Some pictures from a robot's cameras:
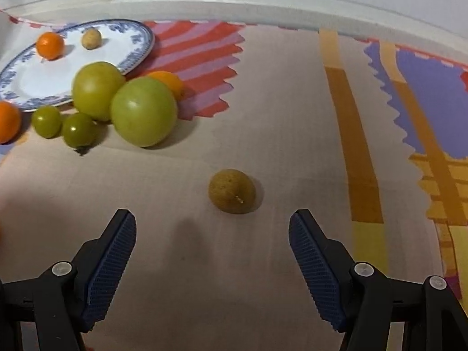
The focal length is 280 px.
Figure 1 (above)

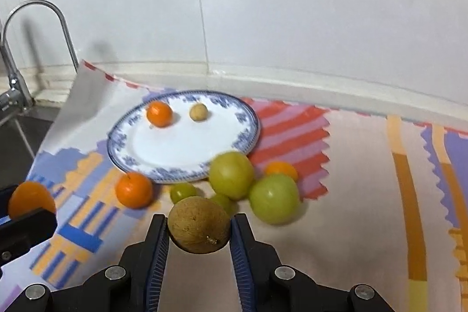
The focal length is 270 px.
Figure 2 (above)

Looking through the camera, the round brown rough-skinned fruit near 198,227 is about 11 cm away.
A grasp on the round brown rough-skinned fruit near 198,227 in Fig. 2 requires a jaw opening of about 3 cm.
